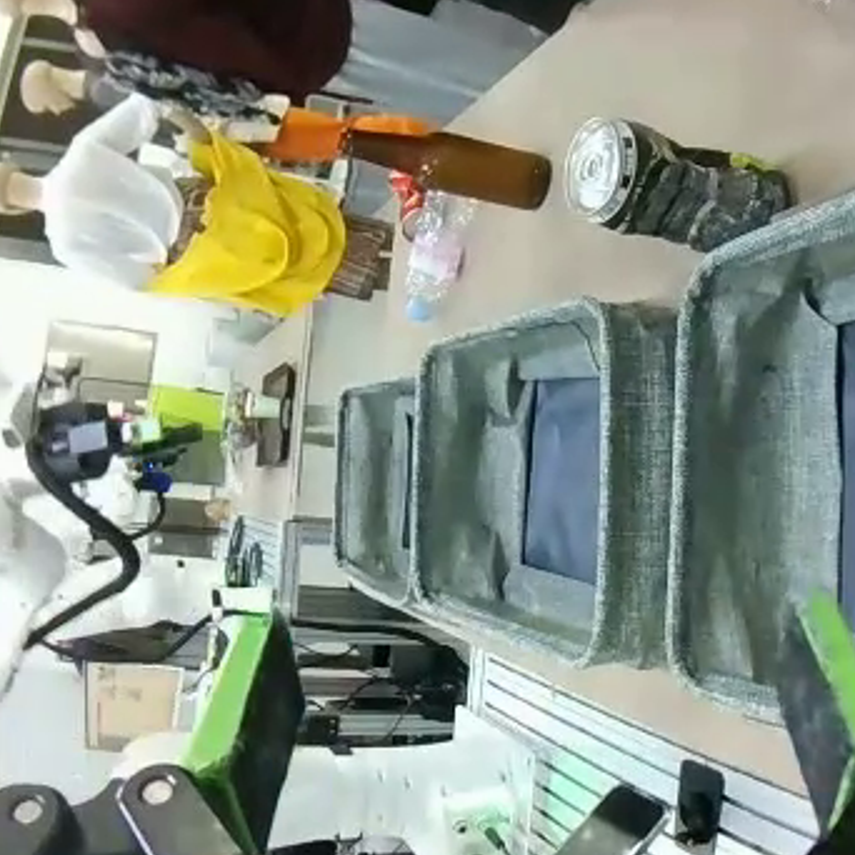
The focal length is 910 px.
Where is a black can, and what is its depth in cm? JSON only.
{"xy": [663, 181], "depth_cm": 46.1}
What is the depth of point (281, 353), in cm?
267.5
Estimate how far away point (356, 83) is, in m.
2.153
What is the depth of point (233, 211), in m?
2.391
